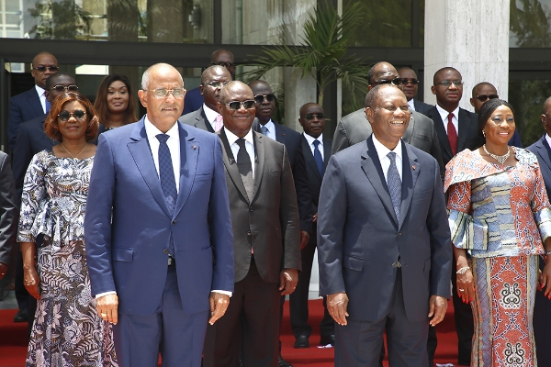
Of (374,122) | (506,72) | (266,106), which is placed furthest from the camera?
(506,72)

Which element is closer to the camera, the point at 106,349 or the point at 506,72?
the point at 106,349

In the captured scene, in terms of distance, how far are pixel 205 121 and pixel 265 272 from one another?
1345 mm

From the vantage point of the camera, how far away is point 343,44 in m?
10.0

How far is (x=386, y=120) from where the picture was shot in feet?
15.5

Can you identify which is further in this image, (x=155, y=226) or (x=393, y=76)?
(x=393, y=76)

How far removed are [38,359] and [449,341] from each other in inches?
150

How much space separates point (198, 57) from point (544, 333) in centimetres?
573

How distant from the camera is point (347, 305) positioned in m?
4.72

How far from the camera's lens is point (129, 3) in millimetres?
10164

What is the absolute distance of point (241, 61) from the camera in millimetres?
10367

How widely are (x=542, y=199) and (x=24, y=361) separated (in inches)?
169

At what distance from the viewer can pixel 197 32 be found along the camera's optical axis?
1042 cm

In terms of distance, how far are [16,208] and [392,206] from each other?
2571mm

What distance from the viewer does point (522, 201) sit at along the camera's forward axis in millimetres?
5539

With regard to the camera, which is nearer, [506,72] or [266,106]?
[266,106]

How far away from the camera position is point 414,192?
4.73 m

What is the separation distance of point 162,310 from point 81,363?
1763mm

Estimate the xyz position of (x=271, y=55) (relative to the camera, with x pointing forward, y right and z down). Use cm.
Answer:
(988, -5, -157)

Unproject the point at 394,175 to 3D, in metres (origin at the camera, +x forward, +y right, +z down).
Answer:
(4.77, 0.70, -0.05)

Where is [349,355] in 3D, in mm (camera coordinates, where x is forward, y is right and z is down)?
(4695, 430, 1002)

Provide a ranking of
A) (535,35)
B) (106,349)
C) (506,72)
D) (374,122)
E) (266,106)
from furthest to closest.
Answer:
(535,35) > (506,72) > (266,106) > (106,349) > (374,122)

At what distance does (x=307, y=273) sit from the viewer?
293 inches
